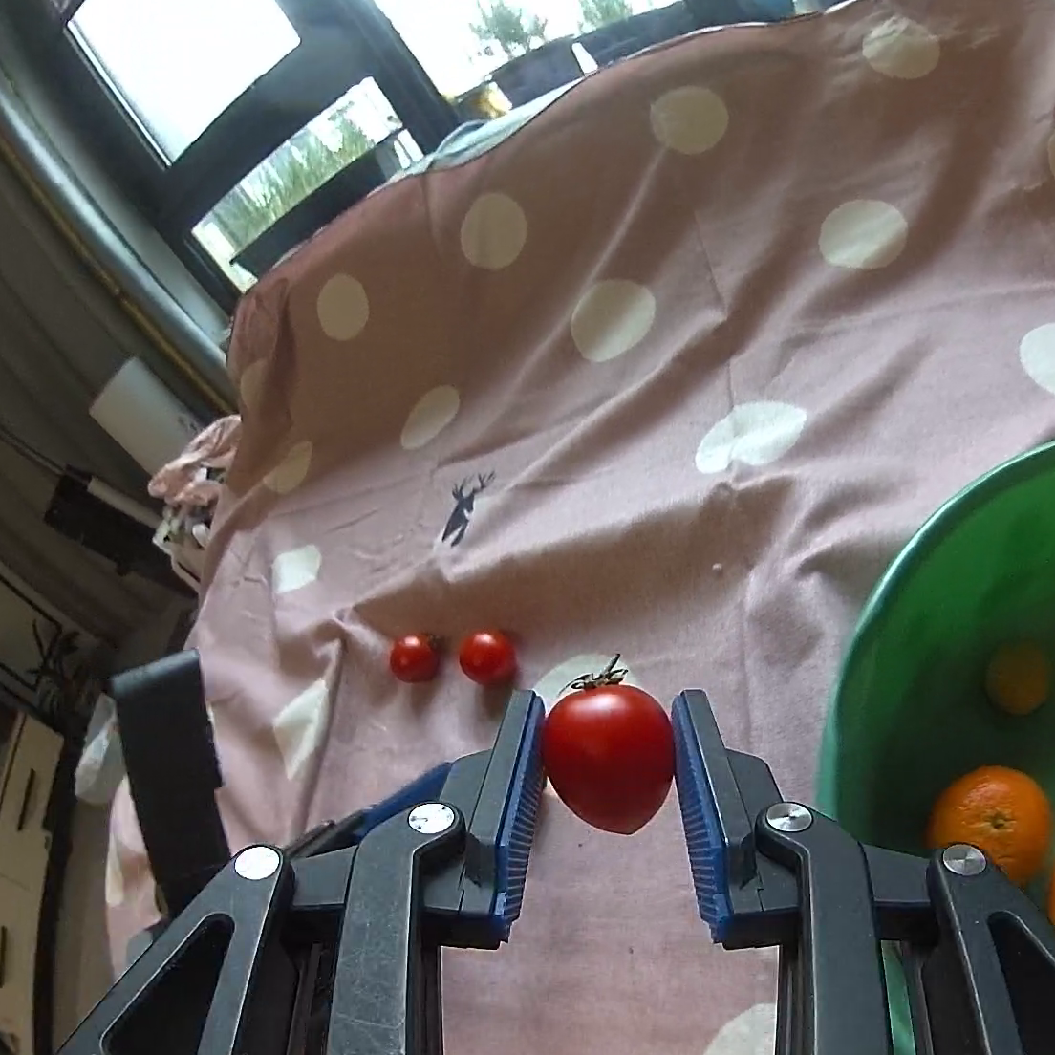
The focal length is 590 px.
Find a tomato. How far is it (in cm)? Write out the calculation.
Location: (609, 743)
Edge pixels: (564, 802), (659, 703)
Apparent size = √((659 − 564)² + (802 − 703)²) = 137 px
Actual size ≈ 2.8 cm
Distance = focal length × actual size / apparent size = 590 × 2.8 / 137 = 12.1 cm
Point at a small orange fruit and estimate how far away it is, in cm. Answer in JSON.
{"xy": [996, 808], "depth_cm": 13.3}
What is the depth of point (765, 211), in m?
0.37
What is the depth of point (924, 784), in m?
0.17
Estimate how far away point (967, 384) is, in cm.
26.4
